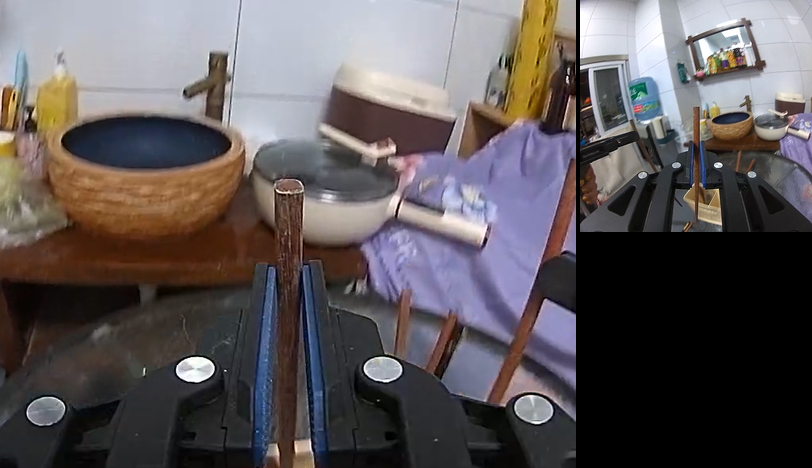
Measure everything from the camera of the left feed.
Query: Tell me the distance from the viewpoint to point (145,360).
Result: roughly 597 millimeters
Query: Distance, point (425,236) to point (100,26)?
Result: roughly 842 millimeters
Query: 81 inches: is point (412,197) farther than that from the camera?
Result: no
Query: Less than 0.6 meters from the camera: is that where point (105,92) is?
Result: no
